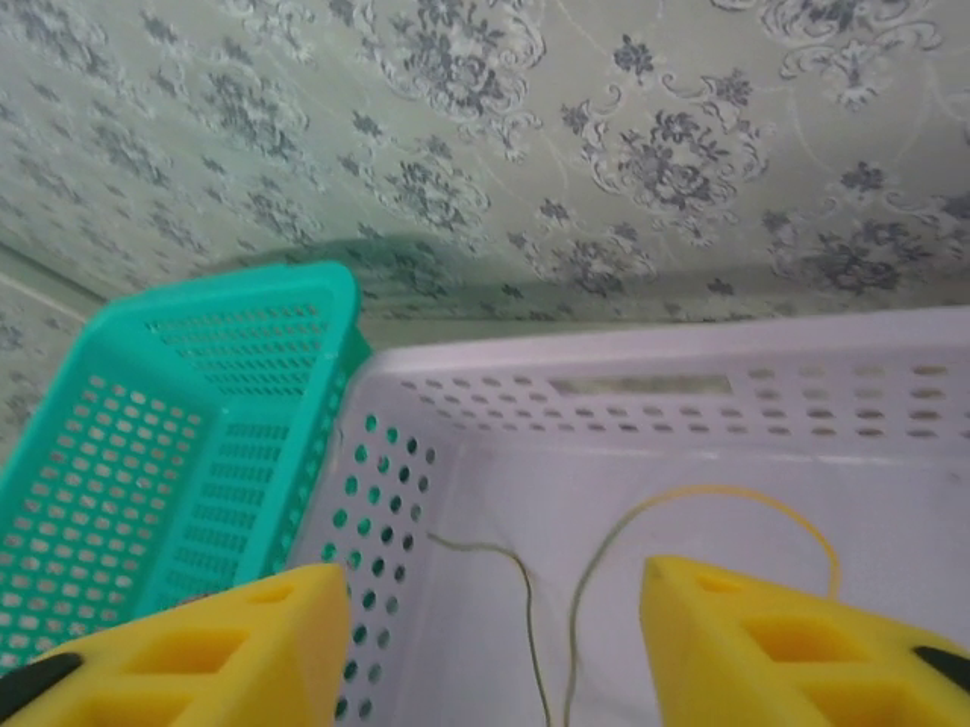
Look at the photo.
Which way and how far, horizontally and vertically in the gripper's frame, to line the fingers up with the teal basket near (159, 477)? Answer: Left 23.1 cm / down 17.8 cm.
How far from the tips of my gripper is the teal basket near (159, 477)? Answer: Approximately 40.0 cm.
